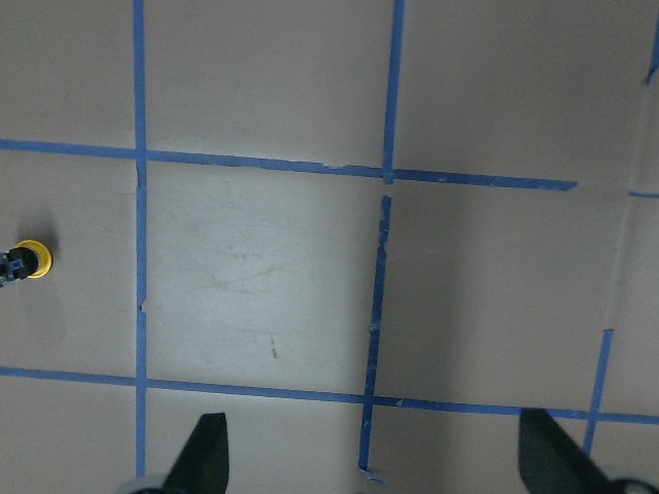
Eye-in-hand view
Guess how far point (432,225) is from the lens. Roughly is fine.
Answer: ~0.47 meters
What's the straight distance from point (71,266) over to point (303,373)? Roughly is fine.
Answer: ~0.26 meters
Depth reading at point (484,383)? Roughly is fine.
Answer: ~0.50 meters
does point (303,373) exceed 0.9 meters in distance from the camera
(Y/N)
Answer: N
